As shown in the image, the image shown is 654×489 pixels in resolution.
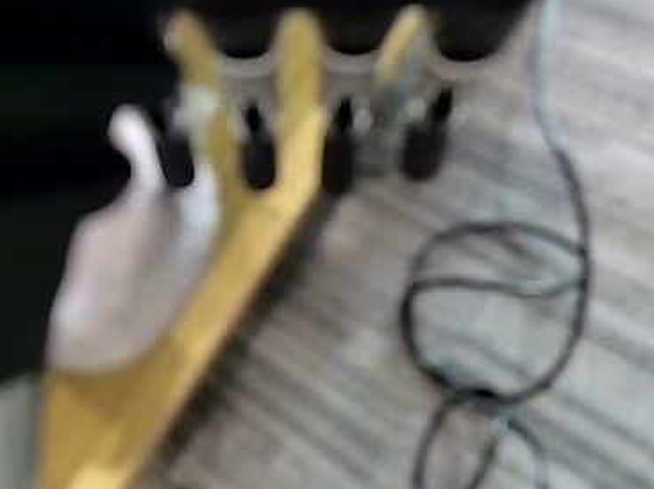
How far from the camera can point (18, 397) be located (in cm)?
11.7

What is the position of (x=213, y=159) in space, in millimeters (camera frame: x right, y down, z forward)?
(-84, -63, 421)

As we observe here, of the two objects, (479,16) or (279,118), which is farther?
(279,118)

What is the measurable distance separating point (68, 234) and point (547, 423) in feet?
1.415

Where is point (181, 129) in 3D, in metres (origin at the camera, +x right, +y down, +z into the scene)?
(-0.035, -0.028, 0.137)

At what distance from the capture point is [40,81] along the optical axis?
6.4 cm

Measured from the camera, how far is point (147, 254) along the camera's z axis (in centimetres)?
35.1

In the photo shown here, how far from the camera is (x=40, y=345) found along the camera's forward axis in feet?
0.356

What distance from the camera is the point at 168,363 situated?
1.312ft

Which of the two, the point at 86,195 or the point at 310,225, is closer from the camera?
the point at 86,195

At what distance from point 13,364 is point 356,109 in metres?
0.093

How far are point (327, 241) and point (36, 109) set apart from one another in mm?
458

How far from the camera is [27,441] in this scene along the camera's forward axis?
0.132 metres

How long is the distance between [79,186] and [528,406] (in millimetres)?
435

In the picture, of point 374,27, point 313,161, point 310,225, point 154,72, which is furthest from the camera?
point 310,225

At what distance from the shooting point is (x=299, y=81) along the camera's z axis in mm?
418

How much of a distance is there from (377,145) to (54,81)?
0.479 metres

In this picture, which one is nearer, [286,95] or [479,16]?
[479,16]

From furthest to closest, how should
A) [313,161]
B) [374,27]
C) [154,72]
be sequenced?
[313,161]
[374,27]
[154,72]

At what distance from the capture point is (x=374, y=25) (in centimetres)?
9.7

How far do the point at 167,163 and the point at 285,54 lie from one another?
12.22 inches

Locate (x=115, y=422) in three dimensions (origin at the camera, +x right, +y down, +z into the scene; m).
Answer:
(-0.154, 0.131, 0.404)

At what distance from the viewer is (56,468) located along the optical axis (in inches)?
16.01
